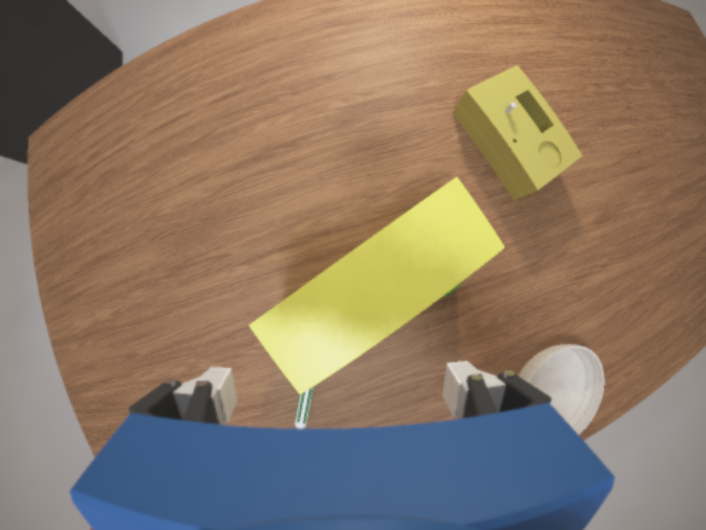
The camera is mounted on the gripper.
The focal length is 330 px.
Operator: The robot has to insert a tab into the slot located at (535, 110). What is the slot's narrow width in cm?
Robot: Approx. 3 cm.
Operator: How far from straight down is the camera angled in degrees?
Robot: Approx. 1°.
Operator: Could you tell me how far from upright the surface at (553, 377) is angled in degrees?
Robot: Approx. 90°.
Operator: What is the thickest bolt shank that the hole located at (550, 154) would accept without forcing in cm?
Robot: Approx. 3 cm.
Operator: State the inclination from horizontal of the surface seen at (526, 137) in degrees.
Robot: Approx. 0°.
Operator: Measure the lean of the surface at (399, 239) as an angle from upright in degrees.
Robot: Approx. 90°.
